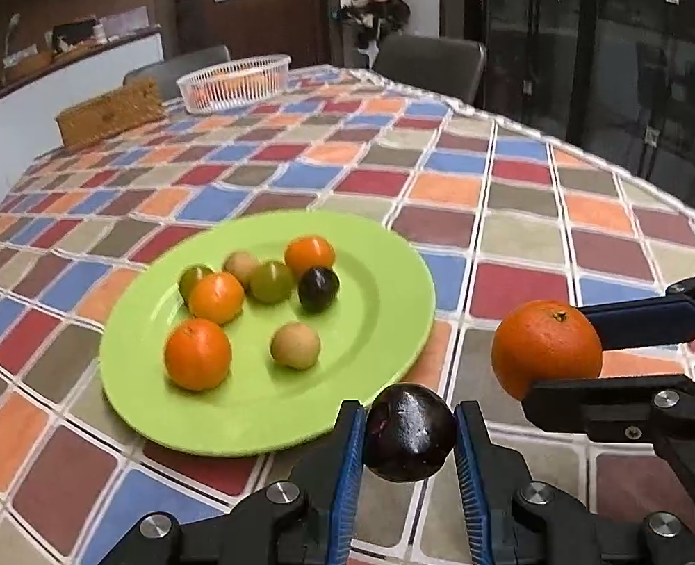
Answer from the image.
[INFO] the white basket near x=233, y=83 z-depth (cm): 82.9
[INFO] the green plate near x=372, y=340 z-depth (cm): 23.7
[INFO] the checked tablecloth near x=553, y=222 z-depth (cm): 34.8
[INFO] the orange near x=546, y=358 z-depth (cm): 12.8
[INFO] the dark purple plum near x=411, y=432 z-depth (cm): 10.8
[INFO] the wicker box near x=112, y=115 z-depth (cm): 81.3
